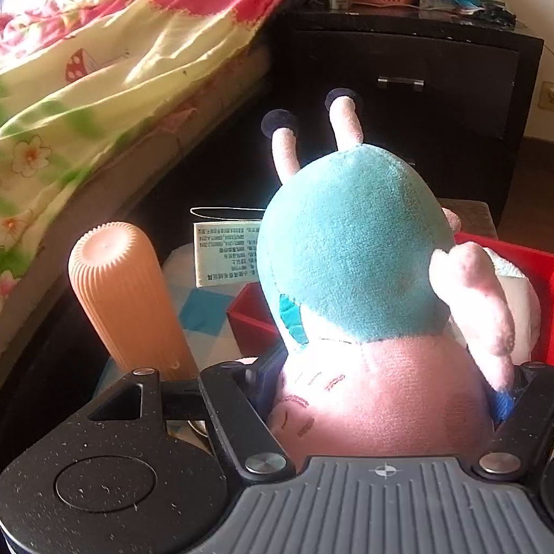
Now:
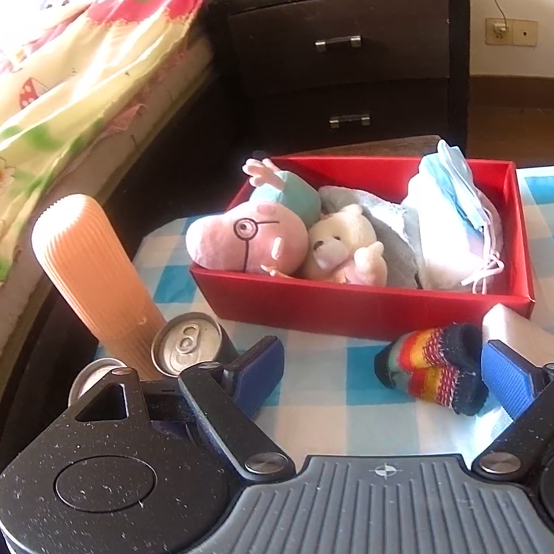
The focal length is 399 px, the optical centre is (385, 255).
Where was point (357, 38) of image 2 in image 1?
[421, 82]
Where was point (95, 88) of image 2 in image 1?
[149, 81]
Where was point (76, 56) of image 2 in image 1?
[132, 37]
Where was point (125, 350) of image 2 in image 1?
hidden
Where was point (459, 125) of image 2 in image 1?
[500, 188]
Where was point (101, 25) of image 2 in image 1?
[163, 10]
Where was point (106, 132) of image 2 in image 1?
[154, 131]
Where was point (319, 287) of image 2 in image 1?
hidden
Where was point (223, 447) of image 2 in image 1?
on the gripper
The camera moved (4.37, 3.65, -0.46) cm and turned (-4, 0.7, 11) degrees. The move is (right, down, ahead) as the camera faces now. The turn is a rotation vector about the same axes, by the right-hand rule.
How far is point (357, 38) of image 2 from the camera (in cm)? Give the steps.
Same point in image 1: (421, 82)
Lens distortion: too large to triangulate
Depth by eye ≈ 69.5 cm
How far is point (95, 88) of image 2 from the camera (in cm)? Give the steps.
Same point in image 1: (149, 81)
Lens distortion: too large to triangulate
Depth by eye ≈ 39.9 cm
